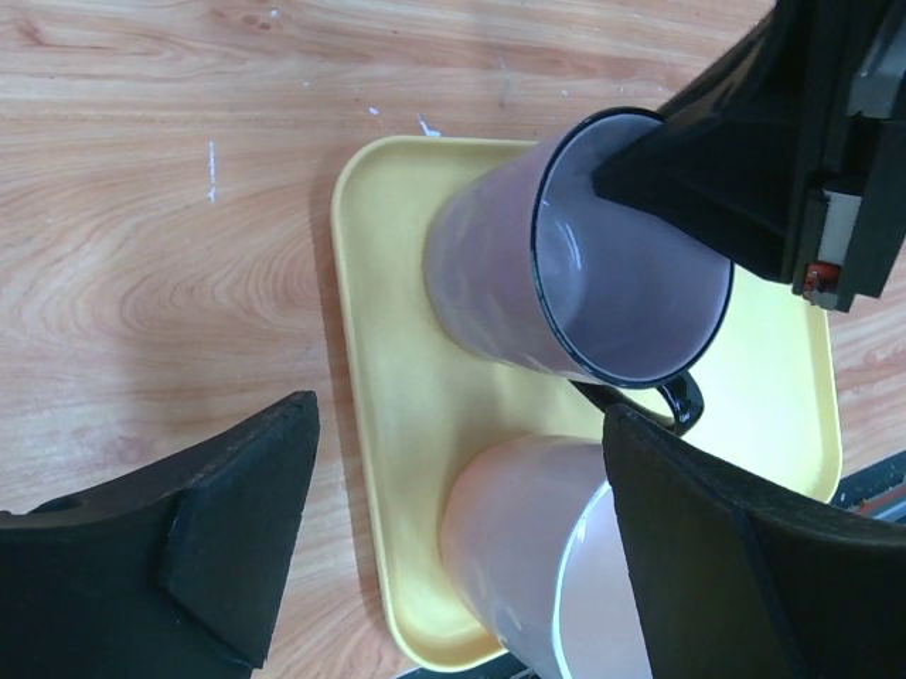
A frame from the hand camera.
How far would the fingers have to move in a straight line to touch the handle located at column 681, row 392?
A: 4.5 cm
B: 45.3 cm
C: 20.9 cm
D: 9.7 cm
D
